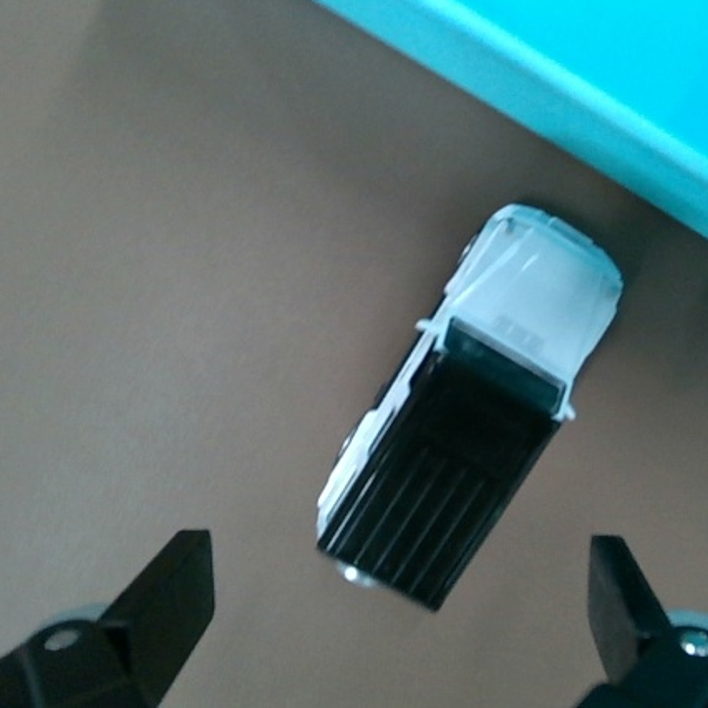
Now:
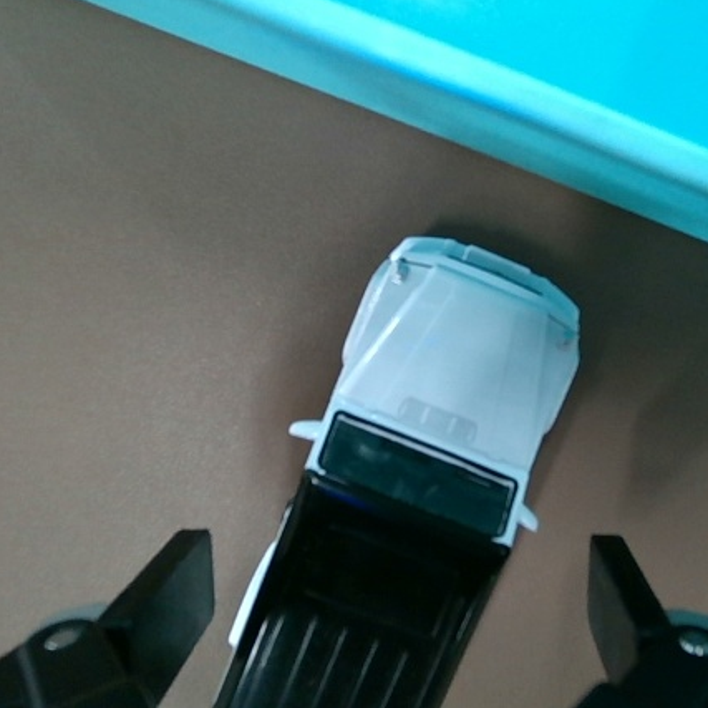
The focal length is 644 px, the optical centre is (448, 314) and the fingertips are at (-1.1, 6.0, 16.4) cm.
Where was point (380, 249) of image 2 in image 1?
[479, 210]
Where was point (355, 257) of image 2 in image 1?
[458, 213]
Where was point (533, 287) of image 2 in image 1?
[595, 253]
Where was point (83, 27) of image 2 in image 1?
[282, 3]
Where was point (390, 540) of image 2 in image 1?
[483, 406]
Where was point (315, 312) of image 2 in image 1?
[421, 249]
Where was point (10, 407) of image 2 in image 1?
[172, 284]
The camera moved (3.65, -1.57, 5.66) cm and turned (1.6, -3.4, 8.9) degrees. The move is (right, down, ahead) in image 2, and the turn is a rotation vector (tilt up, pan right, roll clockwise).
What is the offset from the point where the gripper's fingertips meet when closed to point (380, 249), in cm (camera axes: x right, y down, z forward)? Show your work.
Same point in image 1: (479, 210)
Lens distortion: small
Without the rotation = (479, 210) rotated by (-1.6, 3.4, -8.9) degrees = (502, 221)
Disparity in x = 502 - 380 = 122 px
Pixels from centre = 502 - 448 = 54 px
Depth = (focal length * move right - pixels from centre * move ahead) / disparity = (644 * 3.65 - 54 * 5.66) / 122 = (2350.6 - 305.64) / 122 = 2044.96 / 122 = 16.8 cm
Right of the camera = (x - centre x) * depth / focal length = (380 - 448) * 16.8 / 644 = -1.8 cm
Down from the camera = (y - centre y) * depth / focal length = (249 - 314) * 16.8 / 644 = -1.7 cm
Offset = (right, down, depth) - fingertips = (-1.8, -1.7, 16.8) - (-1.1, 6.0, 16.4) = (-0.7, -7.7, 0.4) cm
If I closed now, would that point be between the fingertips? no
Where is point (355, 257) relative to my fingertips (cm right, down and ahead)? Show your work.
Same point in image 1: (458, 213)
Lens distortion: small
Without the rotation = (458, 213) rotated by (-1.6, 3.4, -8.9) degrees = (482, 228)
Disparity in x = 482 - 355 = 127 px
Pixels from centre = 482 - 448 = 34 px
Depth = (focal length * move right - pixels from centre * move ahead) / disparity = (644 * 3.65 - 34 * 5.66) / 127 = (2350.6 - 192.44) / 127 = 2158.16 / 127 = 17.0 cm
Right of the camera = (x - centre x) * depth / focal length = (355 - 448) * 17.0 / 644 = -2.5 cm
Down from the camera = (y - centre y) * depth / focal length = (257 - 314) * 17.0 / 644 = -1.5 cm
Offset = (right, down, depth) - fingertips = (-2.5, -1.5, 17.0) - (-1.1, 6.0, 16.4) = (-1.4, -7.5, 0.6) cm
If I closed now, would that point be between the fingertips? no
